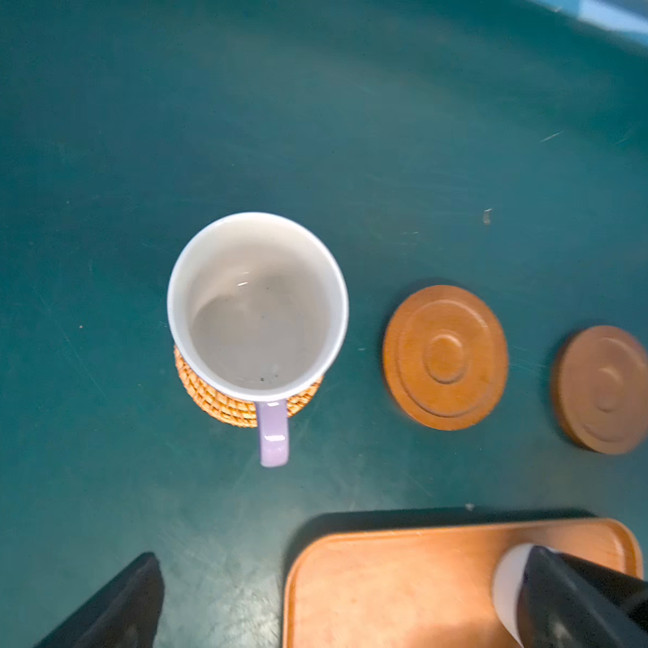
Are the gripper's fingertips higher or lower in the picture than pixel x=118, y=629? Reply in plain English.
In the picture, the gripper's fingertips appear higher than pixel x=118, y=629.

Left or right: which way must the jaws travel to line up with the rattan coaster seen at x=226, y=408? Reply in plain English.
Left for the rattan coaster seen at x=226, y=408.

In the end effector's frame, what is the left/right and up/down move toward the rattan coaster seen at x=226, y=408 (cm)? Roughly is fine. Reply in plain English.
It's 8 centimeters left and 6 centimeters down in the gripper's frame.

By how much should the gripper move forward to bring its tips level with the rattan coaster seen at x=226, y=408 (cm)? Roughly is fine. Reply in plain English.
About 15 centimeters, forward only.

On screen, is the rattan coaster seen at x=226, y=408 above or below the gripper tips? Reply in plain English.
The rattan coaster seen at x=226, y=408 appears above the gripper tips in the camera image.

